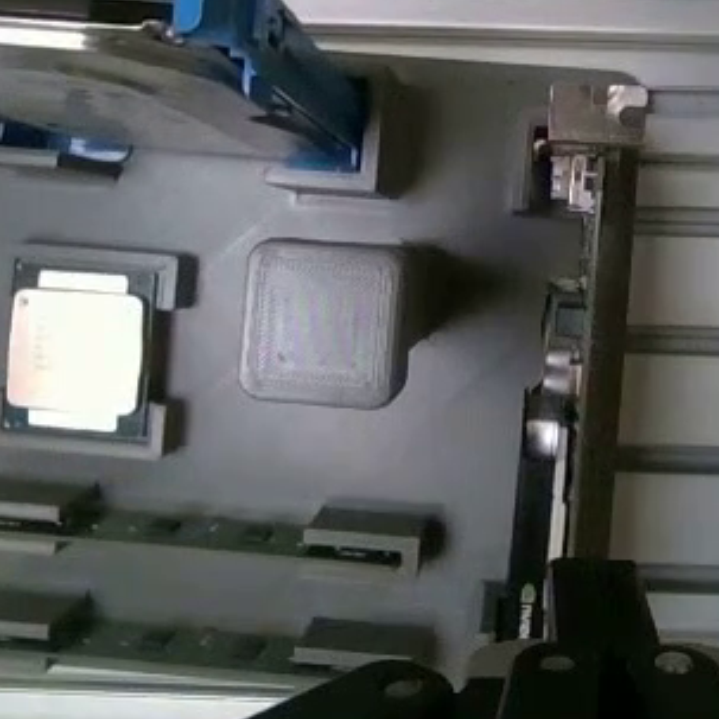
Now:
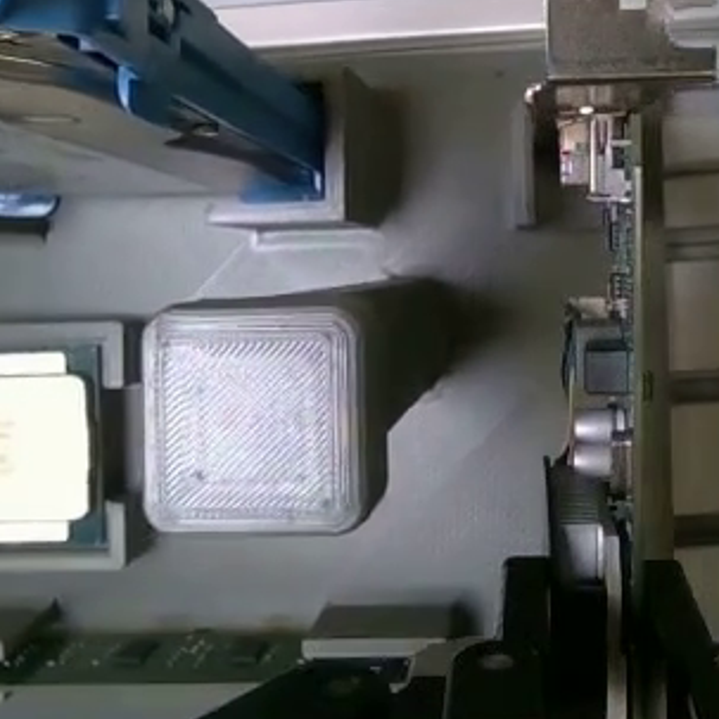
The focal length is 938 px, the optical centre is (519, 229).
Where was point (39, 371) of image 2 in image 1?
[105, 289]
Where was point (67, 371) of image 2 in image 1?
[128, 292]
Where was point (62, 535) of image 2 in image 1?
[111, 426]
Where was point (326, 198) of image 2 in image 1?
[360, 172]
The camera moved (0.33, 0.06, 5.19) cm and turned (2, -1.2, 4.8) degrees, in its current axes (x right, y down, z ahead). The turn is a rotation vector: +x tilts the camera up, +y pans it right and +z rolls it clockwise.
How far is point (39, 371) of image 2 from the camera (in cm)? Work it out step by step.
Match in image 1: (105, 289)
Lens distortion: small
With the camera's turn undone = (105, 289) rotated by (-2, 1.2, -4.8) degrees = (135, 355)
Disparity in x = 135 − 39 = 96 px
Pixels from centre = 135 − 519 = -384 px
Depth = (focal length × move right − pixels from centre × move ahead) ÷ disparity = (938 × 0.33 − (-384) × 5.19) ÷ 96 = (309.54 − (-1992.96)) ÷ 96 = 2302.5 ÷ 96 = 24.0 cm
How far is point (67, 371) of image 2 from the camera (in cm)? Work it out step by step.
Match in image 1: (128, 292)
Lens distortion: small
With the camera's turn undone = (128, 292) rotated by (-2, 1.2, -4.8) degrees = (157, 356)
Disparity in x = 157 − 67 = 90 px
Pixels from centre = 157 − 519 = -362 px
Depth = (focal length × move right − pixels from centre × move ahead) ÷ disparity = (938 × 0.33 − (-362) × 5.19) ÷ 90 = (309.54 − (-1878.78)) ÷ 90 = 2188.32 ÷ 90 = 24.3 cm
